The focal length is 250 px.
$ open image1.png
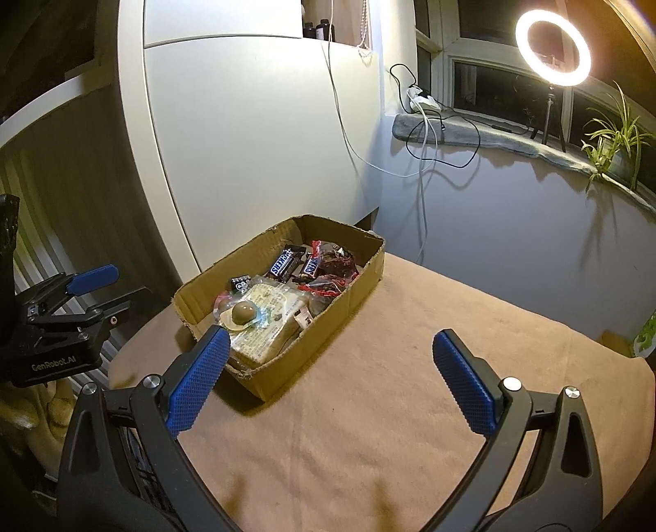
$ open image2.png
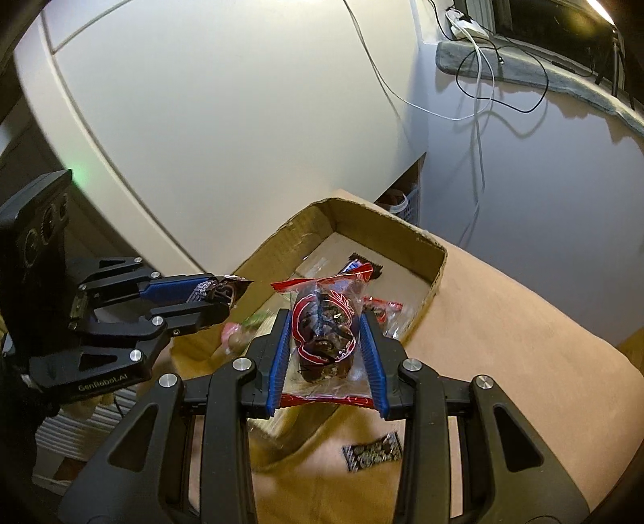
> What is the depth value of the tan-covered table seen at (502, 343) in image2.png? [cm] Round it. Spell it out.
Nineteen centimetres
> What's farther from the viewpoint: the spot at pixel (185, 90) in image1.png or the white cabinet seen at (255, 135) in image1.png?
The white cabinet seen at (255, 135) in image1.png
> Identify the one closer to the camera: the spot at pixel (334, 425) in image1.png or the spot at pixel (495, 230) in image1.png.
The spot at pixel (334, 425) in image1.png
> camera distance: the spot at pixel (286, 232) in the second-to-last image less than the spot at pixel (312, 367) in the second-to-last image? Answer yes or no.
No
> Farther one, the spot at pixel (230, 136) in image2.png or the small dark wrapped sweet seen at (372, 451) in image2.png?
The spot at pixel (230, 136) in image2.png
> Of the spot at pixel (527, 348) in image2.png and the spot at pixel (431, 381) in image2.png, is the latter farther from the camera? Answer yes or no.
No
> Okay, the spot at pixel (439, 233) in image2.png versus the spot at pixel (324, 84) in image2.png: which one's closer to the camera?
The spot at pixel (324, 84) in image2.png
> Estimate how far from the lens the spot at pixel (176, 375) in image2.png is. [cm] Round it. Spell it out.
Six centimetres
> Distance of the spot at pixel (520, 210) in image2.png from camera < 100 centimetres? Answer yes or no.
Yes
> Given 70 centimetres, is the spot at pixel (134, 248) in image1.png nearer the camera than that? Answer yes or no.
Yes
